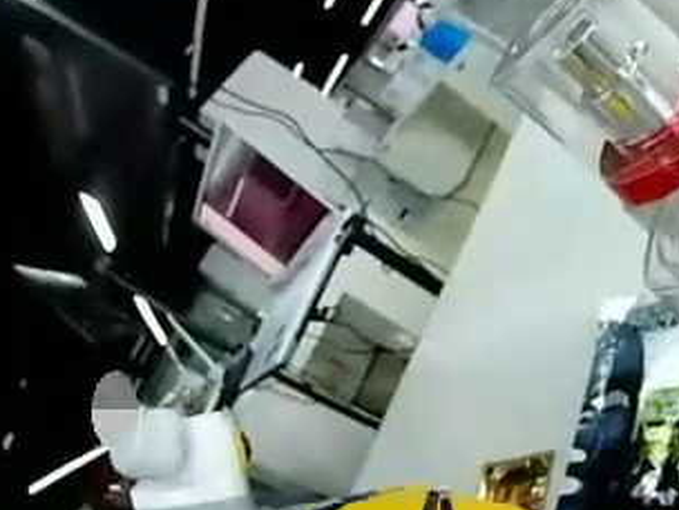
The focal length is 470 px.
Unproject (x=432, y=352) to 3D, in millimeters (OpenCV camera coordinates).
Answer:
(95, 101, 474)

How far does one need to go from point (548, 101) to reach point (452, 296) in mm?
430

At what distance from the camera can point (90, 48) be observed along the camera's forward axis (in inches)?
20.36

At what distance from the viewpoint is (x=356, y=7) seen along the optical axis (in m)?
4.677

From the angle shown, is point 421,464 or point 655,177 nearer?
point 655,177

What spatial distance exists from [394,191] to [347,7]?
242.6 centimetres

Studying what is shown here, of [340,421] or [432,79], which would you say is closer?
[340,421]

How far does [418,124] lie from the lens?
10.509 ft

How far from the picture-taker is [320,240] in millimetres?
753

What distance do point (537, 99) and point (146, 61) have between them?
556 mm

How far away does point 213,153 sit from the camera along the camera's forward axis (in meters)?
0.741

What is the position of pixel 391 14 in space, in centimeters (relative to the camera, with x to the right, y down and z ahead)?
(46.0, -258.3, 459.0)

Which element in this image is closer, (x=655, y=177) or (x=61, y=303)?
(x=655, y=177)

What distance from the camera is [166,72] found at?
0.531 meters

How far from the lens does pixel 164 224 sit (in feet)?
3.131

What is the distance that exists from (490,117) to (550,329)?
2.865 m

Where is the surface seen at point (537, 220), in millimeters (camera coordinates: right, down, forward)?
(188, -35, 424)

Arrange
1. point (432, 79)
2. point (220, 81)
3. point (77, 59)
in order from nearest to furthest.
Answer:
point (77, 59) < point (432, 79) < point (220, 81)

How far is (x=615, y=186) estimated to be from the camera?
0.100m

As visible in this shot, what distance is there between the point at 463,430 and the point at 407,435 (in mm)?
95

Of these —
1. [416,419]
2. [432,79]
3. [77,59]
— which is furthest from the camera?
[432,79]

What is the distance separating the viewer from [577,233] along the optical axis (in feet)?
1.121

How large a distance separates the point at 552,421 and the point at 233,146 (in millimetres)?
601
